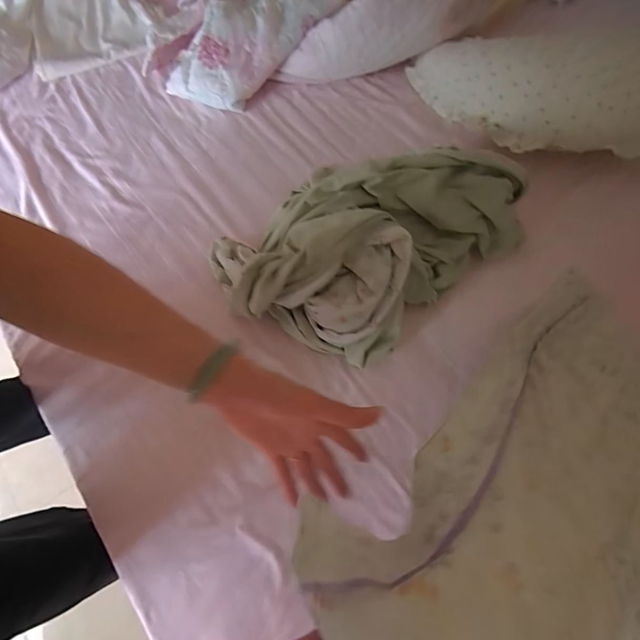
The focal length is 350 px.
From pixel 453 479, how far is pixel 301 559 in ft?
0.376

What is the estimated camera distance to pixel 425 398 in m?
0.556

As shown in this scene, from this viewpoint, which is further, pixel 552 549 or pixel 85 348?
pixel 85 348

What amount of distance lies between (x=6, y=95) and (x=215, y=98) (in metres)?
0.452

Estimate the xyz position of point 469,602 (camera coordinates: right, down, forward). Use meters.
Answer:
(0.077, 0.147, 0.179)

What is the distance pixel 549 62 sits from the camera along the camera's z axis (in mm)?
560

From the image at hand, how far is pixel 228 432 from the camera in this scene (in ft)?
1.760

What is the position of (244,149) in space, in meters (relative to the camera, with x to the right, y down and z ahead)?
(-0.156, -0.354, 0.716)

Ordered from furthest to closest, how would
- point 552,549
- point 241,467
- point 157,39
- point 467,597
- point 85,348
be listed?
1. point 157,39
2. point 241,467
3. point 85,348
4. point 552,549
5. point 467,597

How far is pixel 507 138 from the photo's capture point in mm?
626

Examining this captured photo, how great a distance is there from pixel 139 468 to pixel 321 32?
83.0 cm

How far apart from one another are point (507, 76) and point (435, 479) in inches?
26.72

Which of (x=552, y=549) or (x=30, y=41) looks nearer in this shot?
(x=552, y=549)

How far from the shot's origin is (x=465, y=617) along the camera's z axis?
175 mm

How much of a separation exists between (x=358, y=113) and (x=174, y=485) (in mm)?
771

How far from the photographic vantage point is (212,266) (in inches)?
23.51

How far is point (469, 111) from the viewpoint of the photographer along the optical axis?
65.3cm

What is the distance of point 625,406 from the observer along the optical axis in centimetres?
44.3

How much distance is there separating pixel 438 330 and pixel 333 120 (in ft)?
1.598

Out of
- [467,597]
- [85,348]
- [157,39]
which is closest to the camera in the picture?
[467,597]

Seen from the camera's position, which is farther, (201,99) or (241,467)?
(201,99)

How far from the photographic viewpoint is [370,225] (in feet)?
1.563

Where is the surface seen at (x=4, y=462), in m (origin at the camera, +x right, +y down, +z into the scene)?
(-0.883, 0.400, 0.967)
